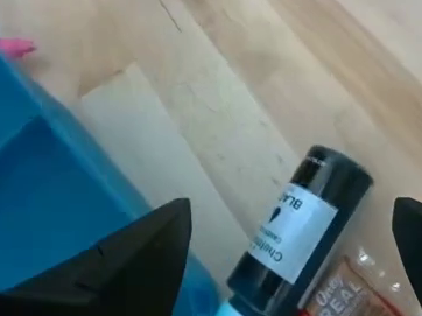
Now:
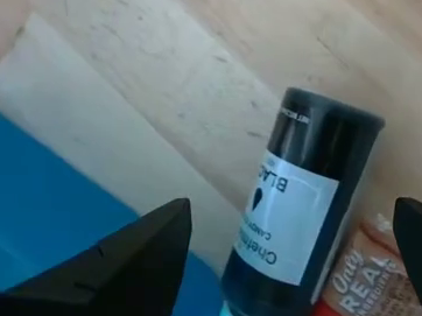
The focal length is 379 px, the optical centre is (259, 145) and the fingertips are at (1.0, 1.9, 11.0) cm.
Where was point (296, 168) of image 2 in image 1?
[309, 194]
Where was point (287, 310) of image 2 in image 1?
[281, 305]
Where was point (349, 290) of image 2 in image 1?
[327, 304]
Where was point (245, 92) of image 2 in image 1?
[275, 149]
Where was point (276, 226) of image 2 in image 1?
[287, 233]
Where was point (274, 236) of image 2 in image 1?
[284, 240]
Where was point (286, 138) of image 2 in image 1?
[305, 175]
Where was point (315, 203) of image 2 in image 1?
[318, 221]
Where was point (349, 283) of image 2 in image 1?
[328, 299]
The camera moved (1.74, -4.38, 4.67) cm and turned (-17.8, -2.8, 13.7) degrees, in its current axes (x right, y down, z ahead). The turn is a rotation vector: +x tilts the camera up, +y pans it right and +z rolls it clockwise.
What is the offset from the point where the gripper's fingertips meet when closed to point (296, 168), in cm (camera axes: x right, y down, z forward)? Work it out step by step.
Same point in image 1: (309, 194)
Lens distortion: small
Corrected for the turn = (309, 194) rotated by (17.8, 2.8, -13.7) degrees = (325, 60)
Shift in y = 60 - 168 = -108 px
Pixels from centre = 60 - 145 = -85 px
Depth = (focal length · move down - pixels from centre · move ahead) / shift = (379 · (-4.38) - (-85) · 4.67) / (-108) = (-1660.02 - (-396.95)) / (-108) = -1263.07 / (-108) = 11.7 cm
Right of the camera = (x - centre x) · depth / focal length = (296 - 259) · 11.7 / 379 = 1.1 cm
Down from the camera = (y - centre y) · depth / focal length = (168 - 145) · 11.7 / 379 = 0.7 cm
From the fingertips = (right, down, depth) - fingertips = (1.1, 0.7, 11.7) - (1.0, 1.9, 11.0) = (0.1, -1.2, 0.7) cm
Between the fingers? maybe
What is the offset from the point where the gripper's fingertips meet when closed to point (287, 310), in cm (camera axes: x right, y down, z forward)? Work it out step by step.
Same point in image 1: (281, 305)
Lens distortion: small
Corrected for the turn = (281, 305) rotated by (17.8, 2.8, -13.7) degrees = (319, 169)
Shift in y = 169 - 310 = -141 px
Pixels from centre = 169 - 145 = 24 px
Depth = (focal length · move down - pixels from centre · move ahead) / shift = (379 · (-4.38) - 24 · 4.67) / (-141) = (-1660.02 - 112.08) / (-141) = -1772.1 / (-141) = 12.6 cm
Right of the camera = (x - centre x) · depth / focal length = (287 - 259) · 12.6 / 379 = 0.9 cm
Down from the camera = (y - centre y) · depth / focal length = (310 - 145) · 12.6 / 379 = 5.5 cm
From the fingertips = (right, down, depth) - fingertips = (0.9, 5.5, 12.6) - (1.0, 1.9, 11.0) = (-0.1, 3.6, 1.6) cm
Between the fingers? no
